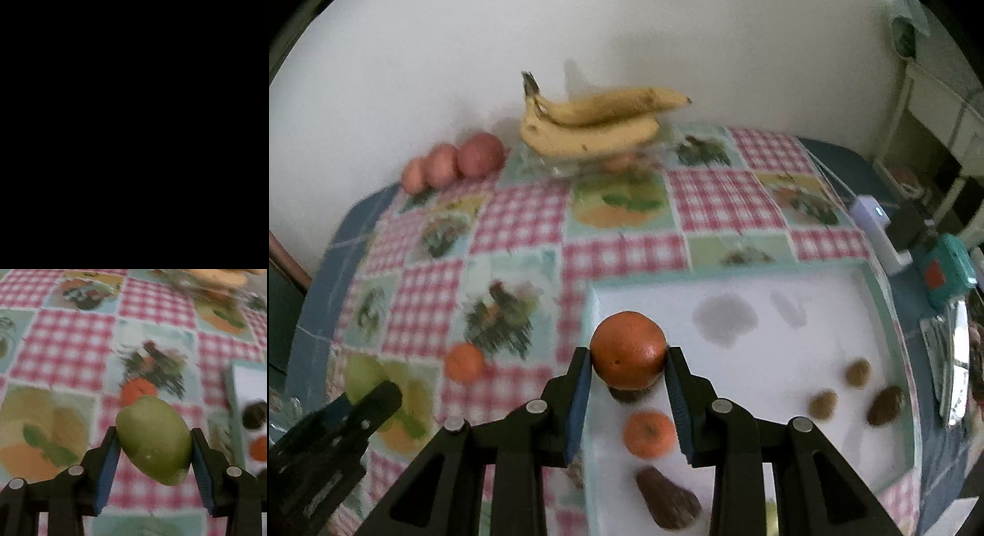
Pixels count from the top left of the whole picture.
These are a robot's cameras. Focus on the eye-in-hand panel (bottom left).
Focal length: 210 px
From the image, the width of the green pear at (153, 445) is estimated at 3.7 cm.
The depth of the green pear at (153, 445) is 9.7 cm.
